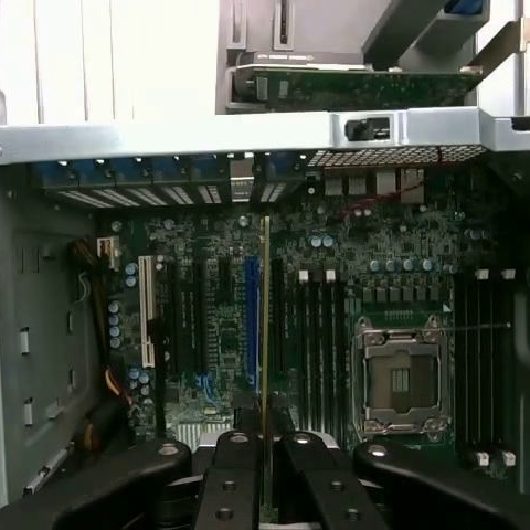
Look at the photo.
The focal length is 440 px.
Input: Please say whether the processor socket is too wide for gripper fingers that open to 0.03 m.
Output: yes
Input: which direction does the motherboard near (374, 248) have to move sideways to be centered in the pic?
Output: left
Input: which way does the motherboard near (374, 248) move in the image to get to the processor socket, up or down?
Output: down
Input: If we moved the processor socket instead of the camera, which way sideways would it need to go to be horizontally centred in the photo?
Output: left
